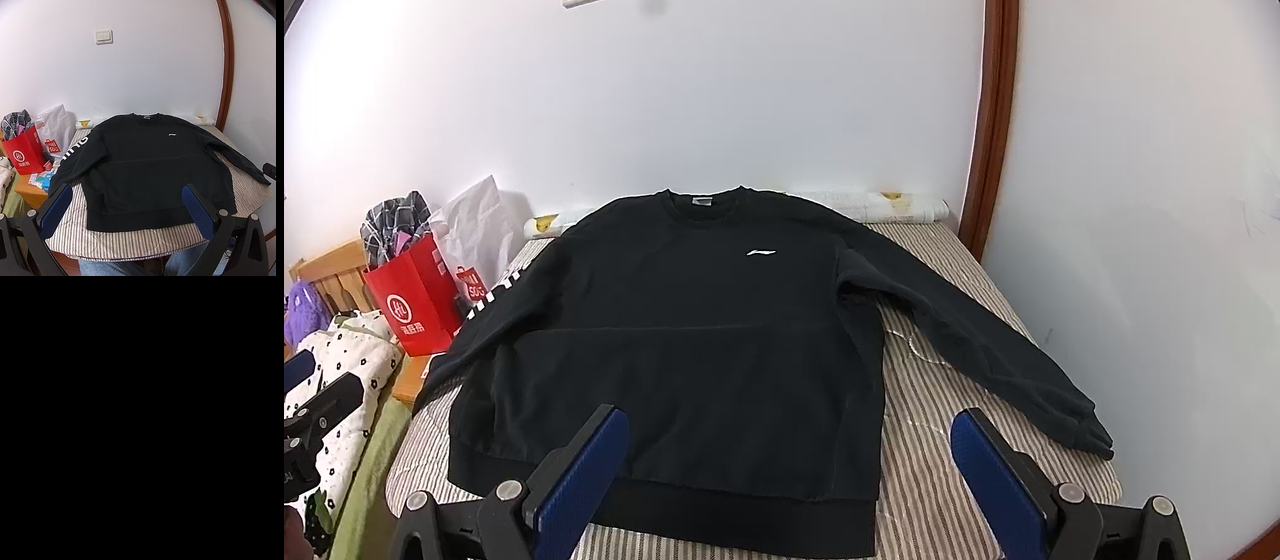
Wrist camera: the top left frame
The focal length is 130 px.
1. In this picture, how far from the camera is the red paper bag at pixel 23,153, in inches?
20.2 in.
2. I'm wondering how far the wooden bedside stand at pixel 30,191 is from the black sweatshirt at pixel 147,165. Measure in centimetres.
About 65.3 cm apart.
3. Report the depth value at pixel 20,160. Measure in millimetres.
Somewhere near 520 mm.
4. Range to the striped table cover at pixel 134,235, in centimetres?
The depth is 24.8 cm.
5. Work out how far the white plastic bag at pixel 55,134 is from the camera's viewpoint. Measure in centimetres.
Depth: 60.9 cm.
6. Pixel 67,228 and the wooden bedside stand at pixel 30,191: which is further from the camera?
The wooden bedside stand at pixel 30,191, it's more distant.
